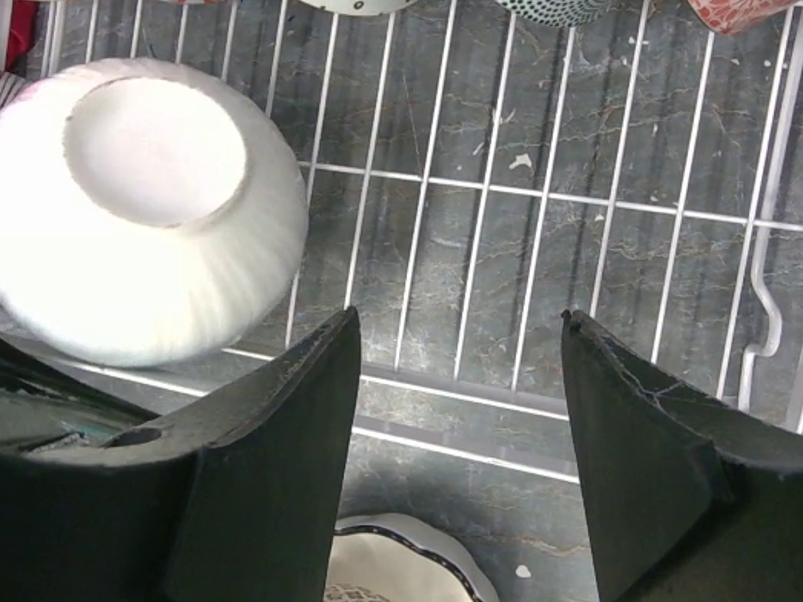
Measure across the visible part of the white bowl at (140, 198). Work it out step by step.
Real span: about 11.2 cm
Edges: (141, 60), (141, 364)
Span in pixels = 364 - 60 = 304 px
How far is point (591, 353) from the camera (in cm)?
11.5
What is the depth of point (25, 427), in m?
0.205
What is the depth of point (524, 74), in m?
0.292
